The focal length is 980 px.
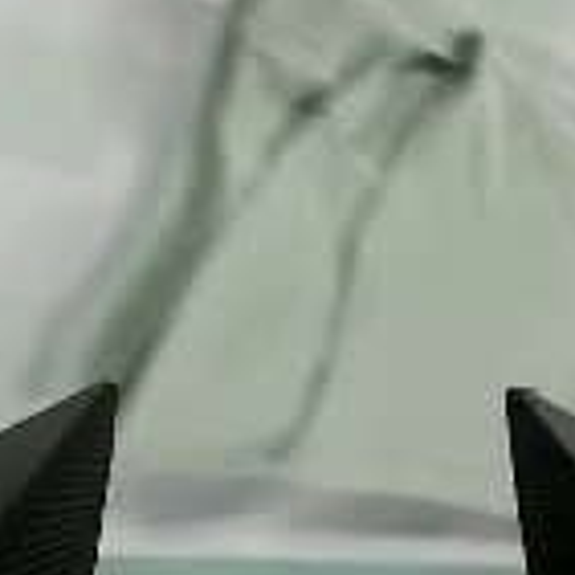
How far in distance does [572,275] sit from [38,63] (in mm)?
216

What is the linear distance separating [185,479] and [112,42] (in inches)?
5.58

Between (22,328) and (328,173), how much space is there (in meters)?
0.112

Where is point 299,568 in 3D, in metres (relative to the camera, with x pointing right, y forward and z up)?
(0.004, 0.346, -0.099)

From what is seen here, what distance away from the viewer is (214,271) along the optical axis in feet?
1.051

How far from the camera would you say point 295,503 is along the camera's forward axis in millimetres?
343

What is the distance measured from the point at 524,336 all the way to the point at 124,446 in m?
0.160

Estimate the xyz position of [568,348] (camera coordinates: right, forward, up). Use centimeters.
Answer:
(11.2, 38.7, -2.4)

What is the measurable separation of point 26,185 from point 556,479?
0.226 metres

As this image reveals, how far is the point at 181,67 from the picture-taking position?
12.28 inches

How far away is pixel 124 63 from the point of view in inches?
11.98

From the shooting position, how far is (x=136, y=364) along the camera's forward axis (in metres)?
0.314

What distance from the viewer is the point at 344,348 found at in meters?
0.345

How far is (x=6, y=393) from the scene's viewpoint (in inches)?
11.80

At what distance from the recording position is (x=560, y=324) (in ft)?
1.259

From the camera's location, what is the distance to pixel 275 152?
1.068 feet

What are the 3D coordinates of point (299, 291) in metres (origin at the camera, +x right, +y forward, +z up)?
(0.004, 0.333, -0.001)

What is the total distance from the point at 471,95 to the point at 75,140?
14.4 cm
